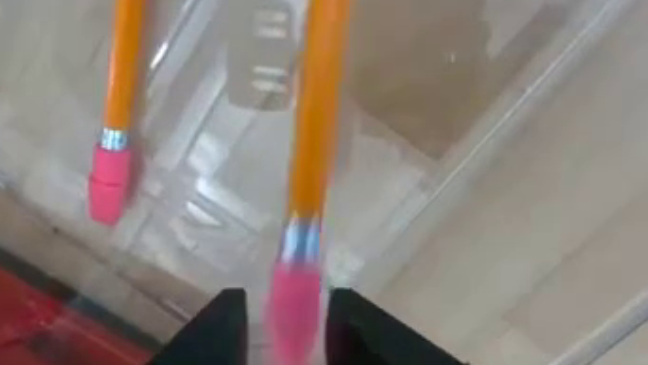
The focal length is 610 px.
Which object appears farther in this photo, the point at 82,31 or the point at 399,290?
the point at 399,290

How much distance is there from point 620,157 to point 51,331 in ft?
0.559

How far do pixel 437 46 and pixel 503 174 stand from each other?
3.9 centimetres

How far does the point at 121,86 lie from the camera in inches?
6.40

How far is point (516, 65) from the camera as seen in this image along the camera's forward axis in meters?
0.160

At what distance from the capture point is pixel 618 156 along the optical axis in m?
0.166

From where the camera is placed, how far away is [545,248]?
6.95 inches

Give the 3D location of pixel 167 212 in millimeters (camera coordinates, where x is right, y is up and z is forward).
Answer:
(-49, -9, 184)

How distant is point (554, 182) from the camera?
17.0 cm

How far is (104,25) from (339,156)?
0.244 ft

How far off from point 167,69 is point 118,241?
59 mm

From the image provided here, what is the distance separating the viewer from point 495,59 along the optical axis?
0.526ft

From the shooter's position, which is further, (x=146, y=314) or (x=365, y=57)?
(x=146, y=314)

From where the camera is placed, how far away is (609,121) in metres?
0.163

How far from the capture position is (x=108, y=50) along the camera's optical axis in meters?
0.167

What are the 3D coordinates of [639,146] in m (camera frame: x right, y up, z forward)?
(0.077, 0.009, 0.164)

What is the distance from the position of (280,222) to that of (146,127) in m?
0.048

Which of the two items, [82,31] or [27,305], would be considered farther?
[27,305]

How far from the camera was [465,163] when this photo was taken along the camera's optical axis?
17.1 centimetres

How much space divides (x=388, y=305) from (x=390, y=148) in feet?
0.162

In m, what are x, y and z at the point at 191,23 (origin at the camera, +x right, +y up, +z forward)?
(-0.036, 0.042, 0.162)
